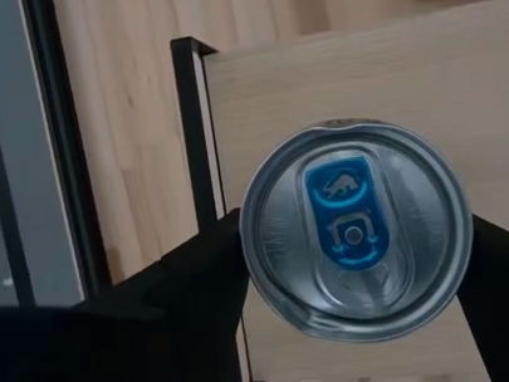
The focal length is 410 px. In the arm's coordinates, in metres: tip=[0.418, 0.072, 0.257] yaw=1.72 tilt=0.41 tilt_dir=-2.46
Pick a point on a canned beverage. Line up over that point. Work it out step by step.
Canned beverage: pixel (352, 229)
Going straight down, the gripper lands at: (352, 230)
Gap right in the picture: about 0.003 m
Gap up in the picture: about 0.004 m
Picture right, in the arm's axes = (cos(yaw), sin(yaw)) = (cos(1.72), sin(1.72)) = (-0.149, 0.989)
Picture up, in the arm's axes = (-sin(yaw), cos(yaw)) = (-0.989, -0.149)
Move = gap right * picture right + gap up * picture up = 0.003 * (-0.149, 0.989) + 0.004 * (-0.989, -0.149) = (-0.004, 0.002) m
Target = tip + move = (0.418, 0.072) + (-0.004, 0.002) = (0.414, 0.074) m
Distance to move = sqrt((-0.004)^2 + 0.002^2) = 0.004 m
Lined up already (within 0.02 m)? 0.004 < 0.02, so yes
